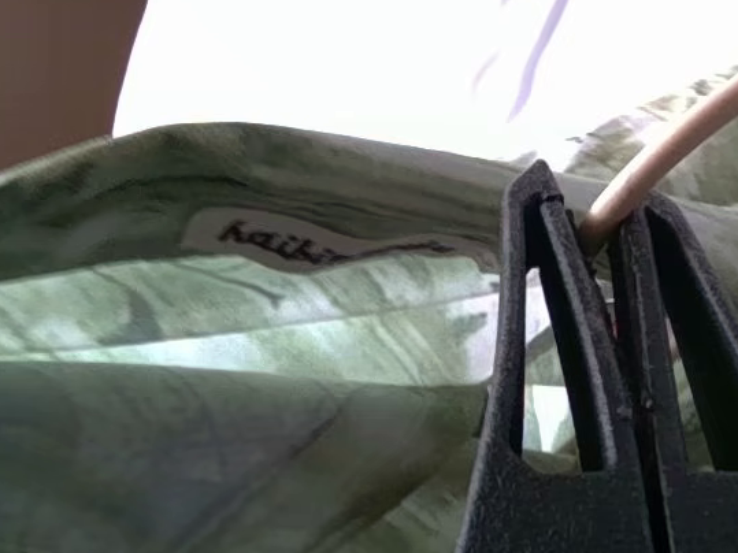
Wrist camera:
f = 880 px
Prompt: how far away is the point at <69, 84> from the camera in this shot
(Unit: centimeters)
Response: The camera sees the point at <69, 84> at a depth of 163.2 centimeters.

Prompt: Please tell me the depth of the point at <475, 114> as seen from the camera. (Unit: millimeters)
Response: Seen from the camera, the point at <475, 114> lies at a depth of 505 millimeters.

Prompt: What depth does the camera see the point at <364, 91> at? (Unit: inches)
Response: Relative to the camera, the point at <364, 91> sits at a depth of 22.6 inches.

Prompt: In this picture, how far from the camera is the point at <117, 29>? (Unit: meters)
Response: In camera coordinates, the point at <117, 29> has a depth of 1.640 meters.

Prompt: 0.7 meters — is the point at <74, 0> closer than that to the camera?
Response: No.

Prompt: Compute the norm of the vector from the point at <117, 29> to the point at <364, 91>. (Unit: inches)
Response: The 3D distance between the point at <117, 29> and the point at <364, 91> comes to 47.0 inches.

